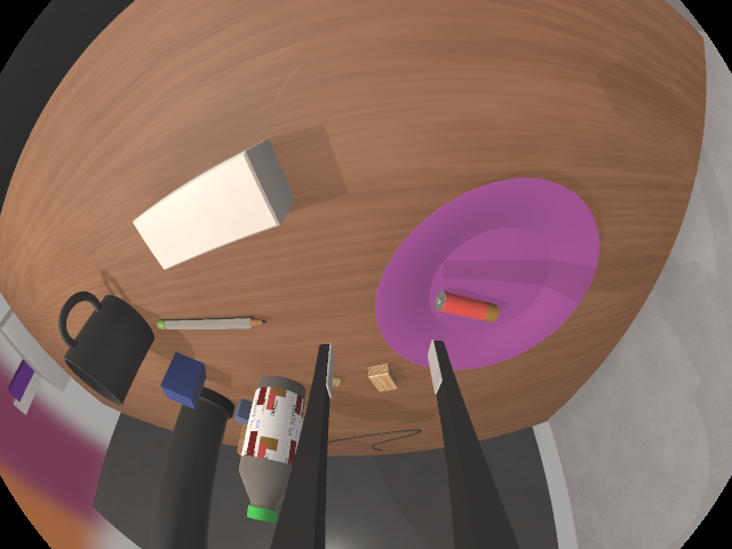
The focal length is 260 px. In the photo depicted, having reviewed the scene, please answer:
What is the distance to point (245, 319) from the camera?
19.4 cm

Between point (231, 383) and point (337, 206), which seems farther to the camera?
point (231, 383)

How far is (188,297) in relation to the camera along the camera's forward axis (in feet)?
0.619

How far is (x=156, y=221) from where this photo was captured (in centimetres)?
10.8

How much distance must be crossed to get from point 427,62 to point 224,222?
4.92 inches

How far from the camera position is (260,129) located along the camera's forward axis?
4.45 inches

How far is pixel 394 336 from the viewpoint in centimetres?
18.7

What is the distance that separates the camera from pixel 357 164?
0.418 ft

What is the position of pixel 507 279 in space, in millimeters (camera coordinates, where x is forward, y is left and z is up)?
(172, -104, -4)

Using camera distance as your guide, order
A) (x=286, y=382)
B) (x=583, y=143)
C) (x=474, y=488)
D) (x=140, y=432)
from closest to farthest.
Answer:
(x=474, y=488), (x=583, y=143), (x=286, y=382), (x=140, y=432)

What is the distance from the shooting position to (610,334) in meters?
0.242

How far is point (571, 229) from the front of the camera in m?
0.133

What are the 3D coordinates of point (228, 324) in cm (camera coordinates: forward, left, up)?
(19.4, 11.6, -4.2)

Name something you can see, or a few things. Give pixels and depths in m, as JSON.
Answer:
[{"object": "pencil", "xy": [209, 323], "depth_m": 0.196}, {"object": "battery", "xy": [466, 307], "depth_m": 0.170}, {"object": "mug", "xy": [106, 344], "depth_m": 0.157}, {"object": "bottle", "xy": [271, 444], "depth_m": 0.201}, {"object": "block", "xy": [217, 207], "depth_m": 0.106}, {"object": "plate", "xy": [493, 262], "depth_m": 0.162}]

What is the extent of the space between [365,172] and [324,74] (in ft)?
0.184

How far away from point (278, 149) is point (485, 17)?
0.130 meters

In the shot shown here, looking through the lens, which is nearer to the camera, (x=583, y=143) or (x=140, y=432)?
(x=583, y=143)

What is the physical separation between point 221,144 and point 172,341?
0.776ft
